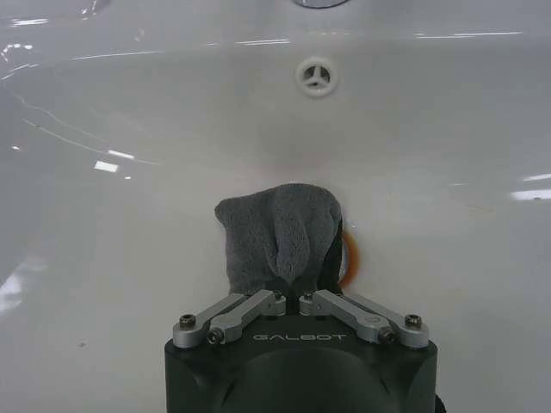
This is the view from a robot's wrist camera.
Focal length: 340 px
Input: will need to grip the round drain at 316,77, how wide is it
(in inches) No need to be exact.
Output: 1
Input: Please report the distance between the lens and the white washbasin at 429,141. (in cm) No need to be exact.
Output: 24
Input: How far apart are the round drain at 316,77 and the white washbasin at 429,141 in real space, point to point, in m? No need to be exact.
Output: 0.09
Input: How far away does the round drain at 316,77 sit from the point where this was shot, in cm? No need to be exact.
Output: 23
